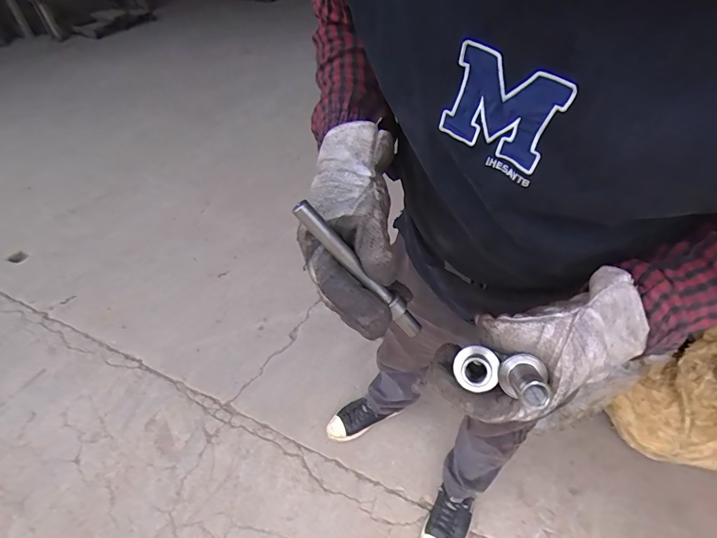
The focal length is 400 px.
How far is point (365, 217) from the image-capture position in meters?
0.311

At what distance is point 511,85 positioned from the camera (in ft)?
0.798

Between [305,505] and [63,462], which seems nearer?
[305,505]

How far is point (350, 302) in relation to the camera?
0.313 meters

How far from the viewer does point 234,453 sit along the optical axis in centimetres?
129.0

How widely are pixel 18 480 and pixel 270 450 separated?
0.874 m

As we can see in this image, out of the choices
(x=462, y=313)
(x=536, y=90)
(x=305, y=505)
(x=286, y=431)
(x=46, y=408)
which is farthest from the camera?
(x=46, y=408)

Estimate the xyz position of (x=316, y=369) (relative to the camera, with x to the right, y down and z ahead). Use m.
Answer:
(-0.162, 0.387, 1.526)

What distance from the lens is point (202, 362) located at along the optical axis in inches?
60.66

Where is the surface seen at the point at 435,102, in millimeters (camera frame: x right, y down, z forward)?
(55, -118, 281)

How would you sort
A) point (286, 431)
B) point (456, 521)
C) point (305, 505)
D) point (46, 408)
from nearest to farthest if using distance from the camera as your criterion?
point (456, 521) < point (305, 505) < point (286, 431) < point (46, 408)

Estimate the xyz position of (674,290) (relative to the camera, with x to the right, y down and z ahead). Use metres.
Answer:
(0.248, 0.017, 0.310)

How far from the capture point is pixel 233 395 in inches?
56.82

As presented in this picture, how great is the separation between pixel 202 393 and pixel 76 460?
0.459m

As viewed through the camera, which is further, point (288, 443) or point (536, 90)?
point (288, 443)

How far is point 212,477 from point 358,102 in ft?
4.165

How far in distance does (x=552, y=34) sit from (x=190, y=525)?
1446mm

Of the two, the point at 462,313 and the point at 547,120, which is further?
the point at 462,313

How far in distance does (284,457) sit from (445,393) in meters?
1.106

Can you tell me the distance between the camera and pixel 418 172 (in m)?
0.362

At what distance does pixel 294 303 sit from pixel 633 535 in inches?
53.71

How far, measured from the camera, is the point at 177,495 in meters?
1.220

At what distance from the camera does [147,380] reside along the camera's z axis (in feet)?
4.974
